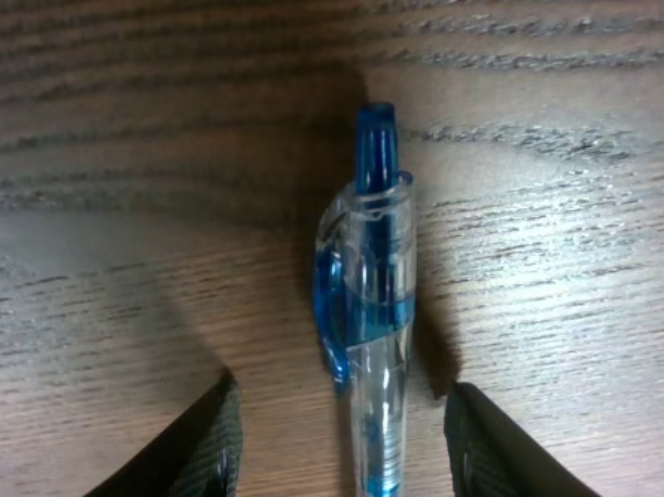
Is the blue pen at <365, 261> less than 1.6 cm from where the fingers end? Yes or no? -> No
